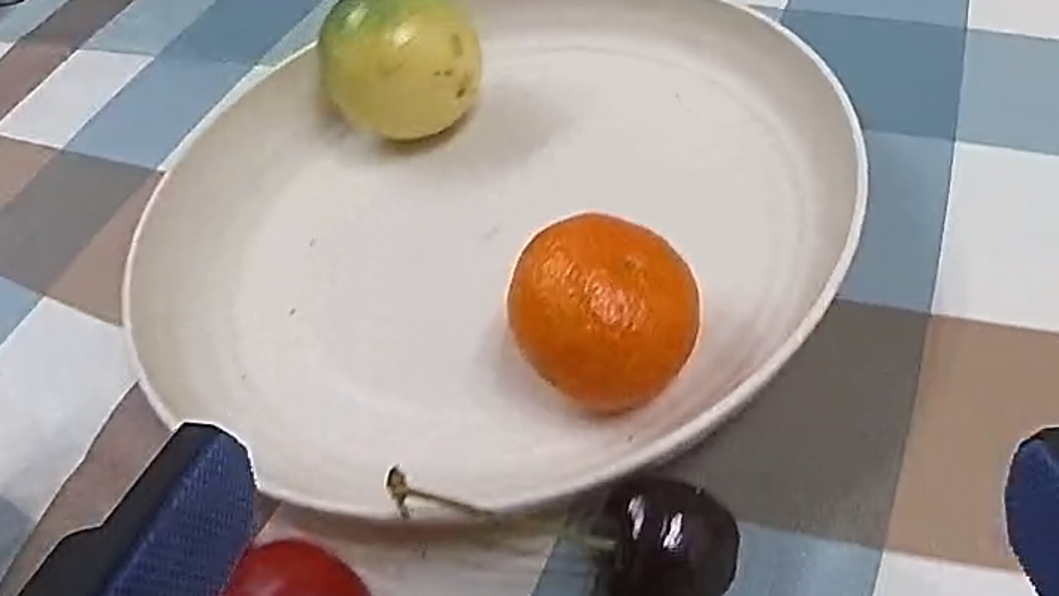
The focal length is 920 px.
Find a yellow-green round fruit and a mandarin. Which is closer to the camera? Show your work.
Yellow-green round fruit: pixel (398, 59), depth ~ 25.8 cm
Mandarin: pixel (604, 312), depth ~ 18.4 cm
Depths: 18.4 < 25.8
Closer: mandarin
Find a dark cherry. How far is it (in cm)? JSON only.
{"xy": [666, 547], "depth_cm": 15.9}
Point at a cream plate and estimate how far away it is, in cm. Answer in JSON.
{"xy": [230, 286], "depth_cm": 23.9}
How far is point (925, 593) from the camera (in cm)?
16.4
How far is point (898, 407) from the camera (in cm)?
19.9
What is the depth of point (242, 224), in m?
0.253
